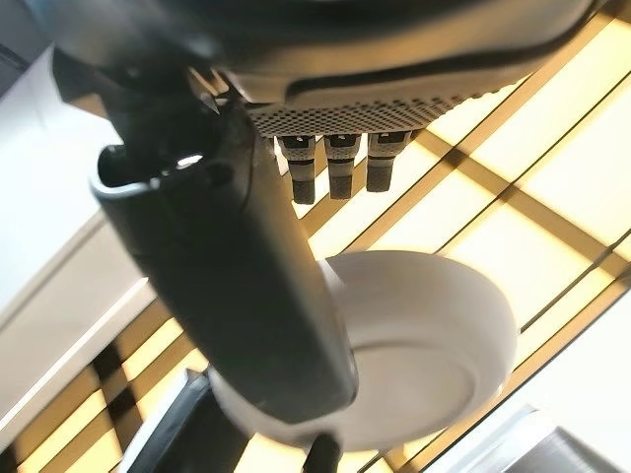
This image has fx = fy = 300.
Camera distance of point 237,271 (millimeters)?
61
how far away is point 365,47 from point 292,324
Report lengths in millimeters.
60
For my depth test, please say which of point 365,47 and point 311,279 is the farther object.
point 311,279
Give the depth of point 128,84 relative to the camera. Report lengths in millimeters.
49
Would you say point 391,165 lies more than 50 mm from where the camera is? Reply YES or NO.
YES
